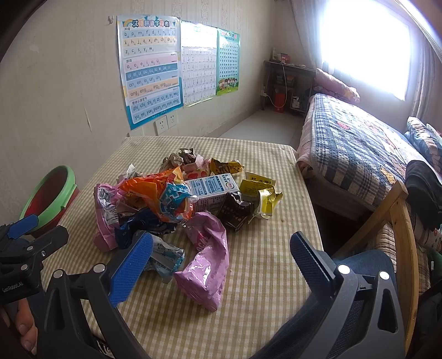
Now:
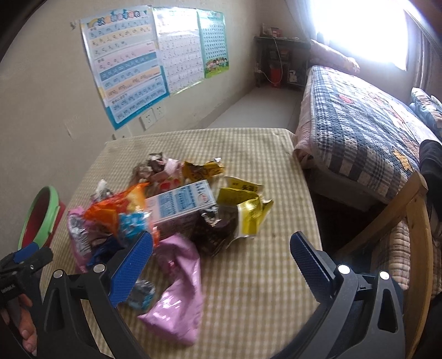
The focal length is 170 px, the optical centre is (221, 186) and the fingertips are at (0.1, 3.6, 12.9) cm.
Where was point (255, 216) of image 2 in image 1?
[271, 200]
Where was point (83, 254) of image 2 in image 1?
[109, 223]
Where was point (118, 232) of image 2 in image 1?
[161, 200]
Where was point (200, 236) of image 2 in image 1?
[225, 215]
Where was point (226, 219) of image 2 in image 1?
[248, 202]
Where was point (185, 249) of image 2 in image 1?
[214, 222]
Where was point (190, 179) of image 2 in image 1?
[214, 173]
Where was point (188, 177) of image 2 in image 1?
[212, 171]
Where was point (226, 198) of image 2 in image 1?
[246, 188]
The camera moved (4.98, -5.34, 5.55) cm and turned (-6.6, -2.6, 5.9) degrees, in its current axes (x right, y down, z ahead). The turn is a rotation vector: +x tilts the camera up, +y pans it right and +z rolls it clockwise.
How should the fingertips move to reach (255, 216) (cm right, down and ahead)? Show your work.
In image 1: (271, 200)
Lens distortion: small
With the camera's turn undone = (271, 200) rotated by (6.6, 2.6, -5.9) degrees = (280, 175)
Parallax in y = 175 - 216 = -41 px
Pixels from centre = 175 - 186 = -11 px
Depth = (focal length · move down - pixels from centre · move ahead) / parallax = (170 · (-5.34) - (-11) · 5.55) / (-41) = (-907.8 - (-61.05)) / (-41) = -846.75 / (-41) = 20.7 cm
Right of the camera ≈ 4.3 cm
Down from the camera ≈ 3.8 cm
From the fingertips = (right, down, depth) - fingertips = (4.3, 3.8, 20.7) - (0.1, 3.6, 12.9) = (4.2, 0.2, 7.8) cm
Between the fingers? no
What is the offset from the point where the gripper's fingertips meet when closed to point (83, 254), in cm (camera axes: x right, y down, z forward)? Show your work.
In image 1: (109, 223)
Lens distortion: too large to triangulate
Estimated depth ≈ 17.6 cm
Right of the camera ≈ -20.7 cm
Down from the camera ≈ 10.2 cm
From the fingertips = (right, down, depth) - fingertips = (-20.7, 10.2, 17.6) - (0.1, 3.6, 12.9) = (-20.8, 6.6, 4.7) cm
Between the fingers? no
